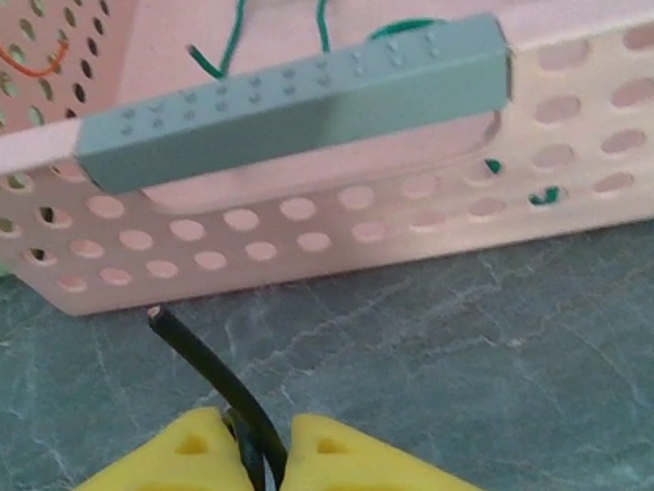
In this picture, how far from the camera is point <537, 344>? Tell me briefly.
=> 15.8 cm or so.
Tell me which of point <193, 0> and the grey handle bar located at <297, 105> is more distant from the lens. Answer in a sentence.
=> I think point <193, 0>.
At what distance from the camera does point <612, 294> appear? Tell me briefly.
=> Somewhere near 16.1 cm.
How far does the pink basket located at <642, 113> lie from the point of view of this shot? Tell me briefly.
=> Approximately 12.9 cm.
